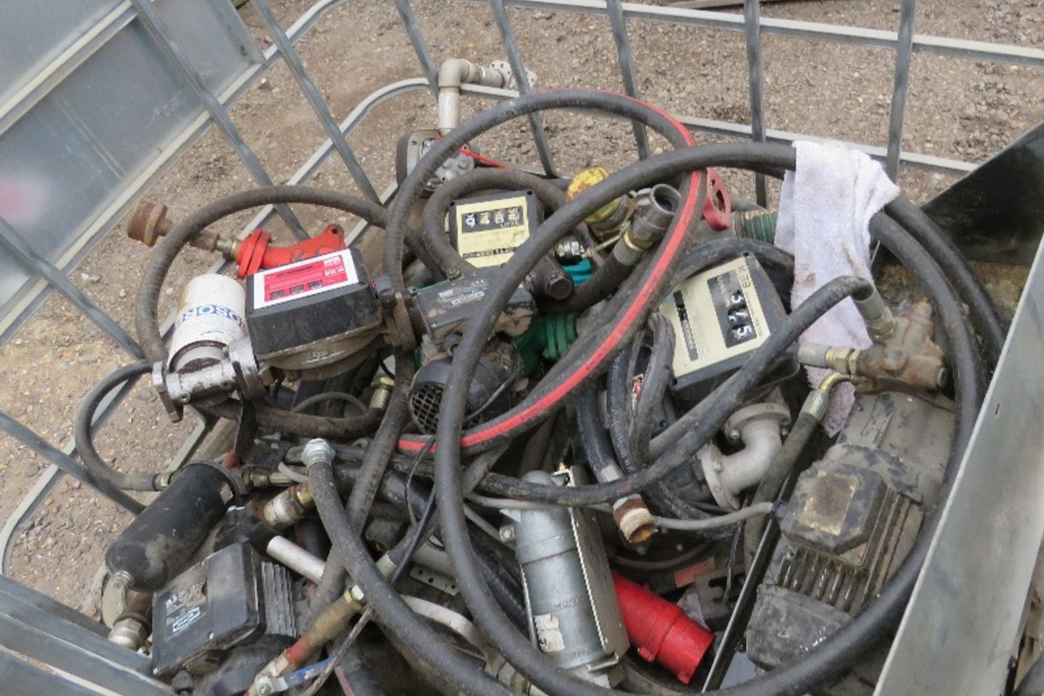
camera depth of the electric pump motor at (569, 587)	106.2 cm
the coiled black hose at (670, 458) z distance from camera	103.3 cm
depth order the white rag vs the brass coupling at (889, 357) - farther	The white rag
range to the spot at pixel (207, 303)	123.5 cm
